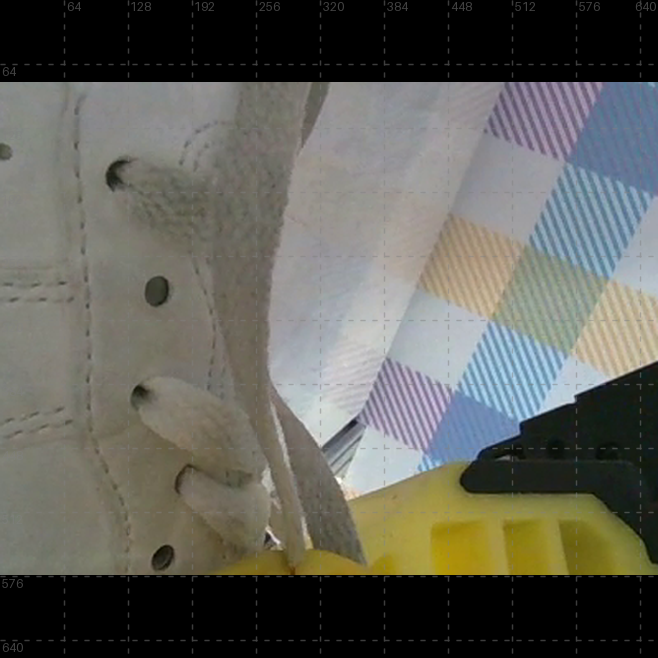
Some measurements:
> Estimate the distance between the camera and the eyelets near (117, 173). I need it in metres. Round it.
The camera is 0.07 m from the eyelets near (117, 173).
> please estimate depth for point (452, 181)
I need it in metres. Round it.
Somewhere near 0.59 m.
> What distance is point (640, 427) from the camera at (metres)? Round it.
The depth is 0.14 m.
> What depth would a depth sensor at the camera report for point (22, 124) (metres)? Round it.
Roughly 0.07 m from the viewpoint.
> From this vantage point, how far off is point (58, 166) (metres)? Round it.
About 0.07 m.
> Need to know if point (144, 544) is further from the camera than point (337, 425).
nope
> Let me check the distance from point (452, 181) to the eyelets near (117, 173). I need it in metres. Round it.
Close to 0.54 m.
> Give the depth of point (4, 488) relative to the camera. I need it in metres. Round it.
Somewhere near 0.08 m.
